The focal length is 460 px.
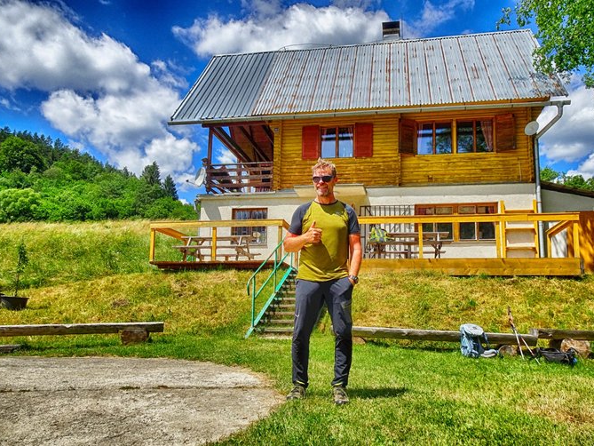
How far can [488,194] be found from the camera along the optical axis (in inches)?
594

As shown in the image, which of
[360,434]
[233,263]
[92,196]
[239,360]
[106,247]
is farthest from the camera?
[92,196]

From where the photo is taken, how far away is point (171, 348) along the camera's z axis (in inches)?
315

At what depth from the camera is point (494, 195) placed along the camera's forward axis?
49.4 feet

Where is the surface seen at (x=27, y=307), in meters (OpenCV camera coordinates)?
(-6.82, 2.14, 11.96)

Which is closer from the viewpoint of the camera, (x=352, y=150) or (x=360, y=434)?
(x=360, y=434)

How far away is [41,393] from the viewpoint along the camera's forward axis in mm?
3981

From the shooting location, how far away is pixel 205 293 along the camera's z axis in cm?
1175

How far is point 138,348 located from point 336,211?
548 centimetres

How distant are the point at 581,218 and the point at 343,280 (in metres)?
10.9

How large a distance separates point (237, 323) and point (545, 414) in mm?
7497

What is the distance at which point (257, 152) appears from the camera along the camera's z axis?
70.6 feet

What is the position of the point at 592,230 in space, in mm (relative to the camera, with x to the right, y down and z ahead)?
(7749, 196, 11824)

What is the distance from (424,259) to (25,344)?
8913 mm

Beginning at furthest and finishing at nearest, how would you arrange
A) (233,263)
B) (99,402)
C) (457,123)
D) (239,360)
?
1. (457,123)
2. (233,263)
3. (239,360)
4. (99,402)

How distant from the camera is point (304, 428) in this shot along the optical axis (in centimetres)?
293

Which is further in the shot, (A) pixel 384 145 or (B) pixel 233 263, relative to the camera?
(A) pixel 384 145

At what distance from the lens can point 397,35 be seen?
20.7 m

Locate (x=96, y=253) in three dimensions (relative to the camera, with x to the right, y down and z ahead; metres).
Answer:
(-7.77, 1.19, 18.25)

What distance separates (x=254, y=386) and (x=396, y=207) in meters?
11.9

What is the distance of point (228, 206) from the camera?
55.5 feet

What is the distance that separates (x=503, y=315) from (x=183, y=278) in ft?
26.7

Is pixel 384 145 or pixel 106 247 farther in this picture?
pixel 106 247
